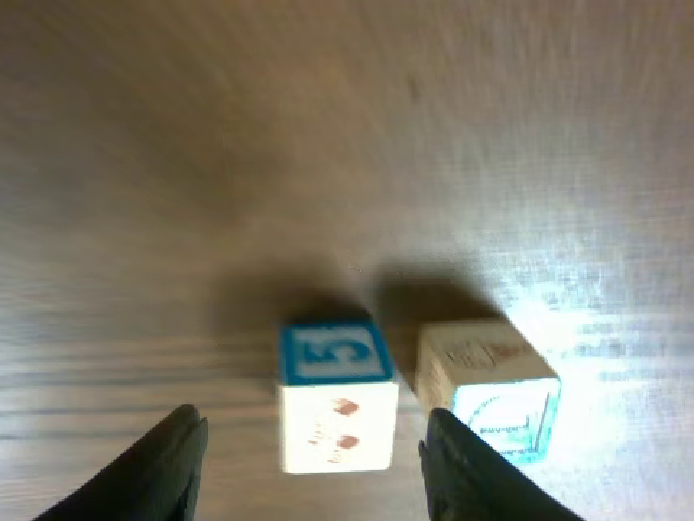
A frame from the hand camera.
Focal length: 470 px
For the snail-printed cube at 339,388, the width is 2.9 centimeters.
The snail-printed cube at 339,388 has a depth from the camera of 11.5 centimeters.
